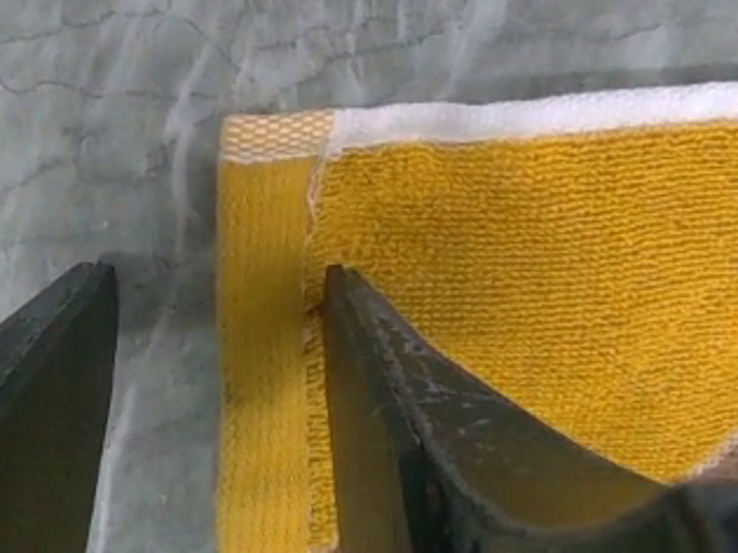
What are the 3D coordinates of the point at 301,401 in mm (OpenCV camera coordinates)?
(-11, 20, 165)

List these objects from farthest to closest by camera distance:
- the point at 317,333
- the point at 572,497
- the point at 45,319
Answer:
the point at 317,333 > the point at 45,319 > the point at 572,497

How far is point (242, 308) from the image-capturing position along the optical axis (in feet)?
0.514

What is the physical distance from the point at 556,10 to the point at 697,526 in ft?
0.407

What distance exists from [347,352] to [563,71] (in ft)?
0.205

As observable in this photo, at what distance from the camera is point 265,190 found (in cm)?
15.0

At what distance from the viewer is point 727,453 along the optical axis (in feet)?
0.609

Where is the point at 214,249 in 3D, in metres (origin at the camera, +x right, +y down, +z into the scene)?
(-0.024, -0.004, 0.153)

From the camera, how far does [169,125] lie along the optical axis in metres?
0.144

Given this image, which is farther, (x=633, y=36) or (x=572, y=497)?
(x=633, y=36)

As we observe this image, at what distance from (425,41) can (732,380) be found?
80 millimetres

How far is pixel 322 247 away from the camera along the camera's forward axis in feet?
0.509

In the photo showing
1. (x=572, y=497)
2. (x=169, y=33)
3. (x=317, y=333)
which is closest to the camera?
(x=572, y=497)

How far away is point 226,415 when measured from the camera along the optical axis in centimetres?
16.4

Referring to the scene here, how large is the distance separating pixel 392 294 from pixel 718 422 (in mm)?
63

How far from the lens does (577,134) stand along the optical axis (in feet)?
0.513

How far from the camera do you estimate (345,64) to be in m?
0.145

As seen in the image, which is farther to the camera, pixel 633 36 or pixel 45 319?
pixel 633 36

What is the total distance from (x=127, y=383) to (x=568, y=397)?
7.2cm

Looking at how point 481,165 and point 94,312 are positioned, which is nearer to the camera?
point 94,312

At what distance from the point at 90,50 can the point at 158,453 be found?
0.067 metres

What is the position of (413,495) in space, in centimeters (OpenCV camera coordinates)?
(0.3, 1.5, 7.5)

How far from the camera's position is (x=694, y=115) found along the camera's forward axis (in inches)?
6.25
